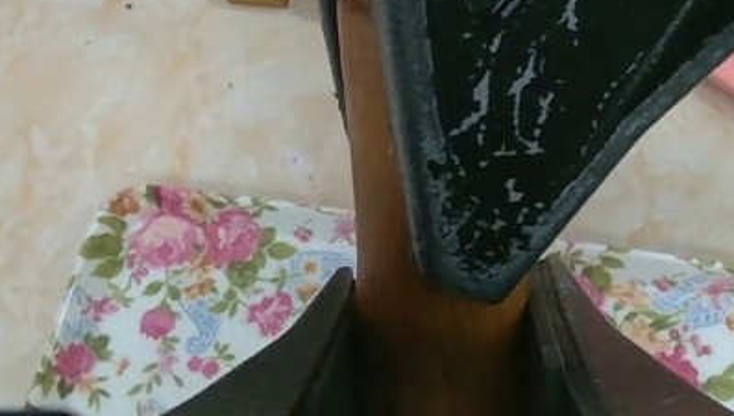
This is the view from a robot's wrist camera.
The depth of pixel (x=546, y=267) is 0.138 m.
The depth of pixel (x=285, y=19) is 0.402 m.
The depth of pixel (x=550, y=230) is 0.094 m.
